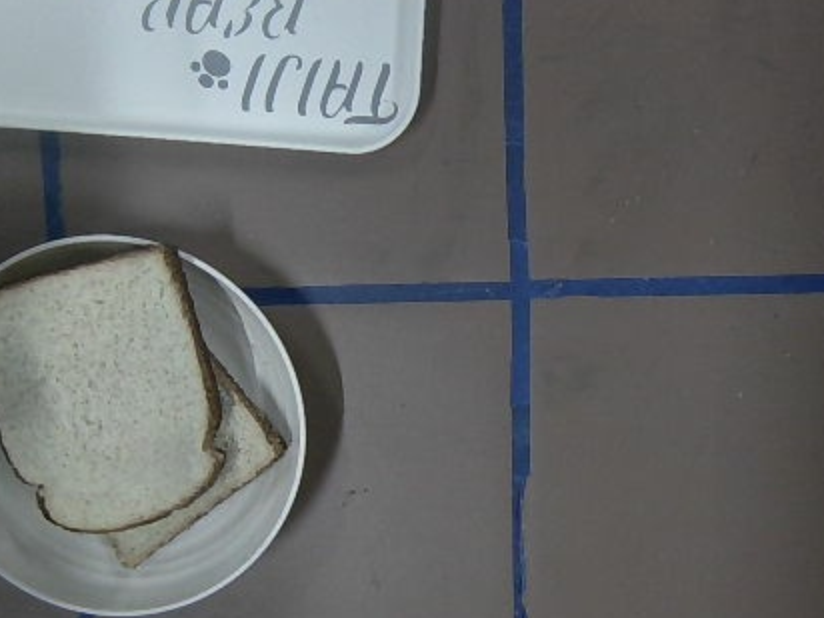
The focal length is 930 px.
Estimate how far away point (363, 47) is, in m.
0.48
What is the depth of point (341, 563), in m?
0.52
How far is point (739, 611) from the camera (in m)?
0.52
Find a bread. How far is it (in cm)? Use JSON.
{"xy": [91, 359], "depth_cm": 45.7}
